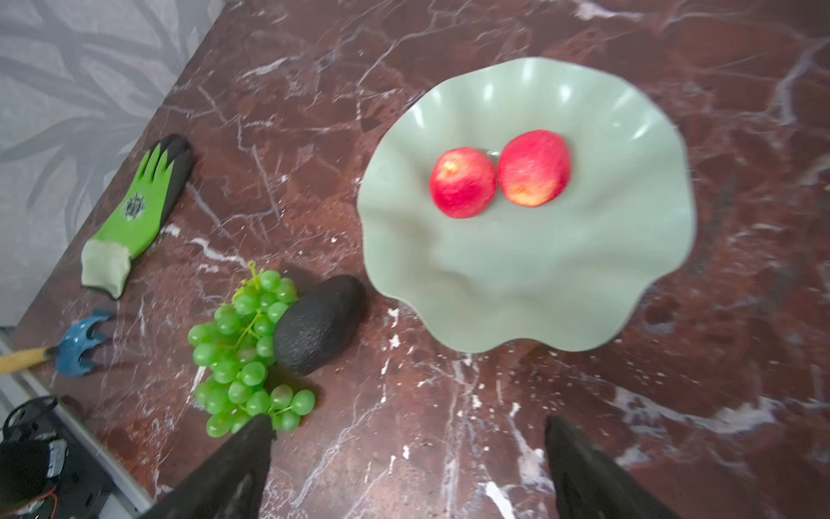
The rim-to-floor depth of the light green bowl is 0.059 m.
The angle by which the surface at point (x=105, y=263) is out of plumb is 63 degrees.
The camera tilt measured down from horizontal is 64 degrees.
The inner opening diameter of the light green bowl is 0.209 m.
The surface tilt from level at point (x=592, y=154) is 52 degrees.
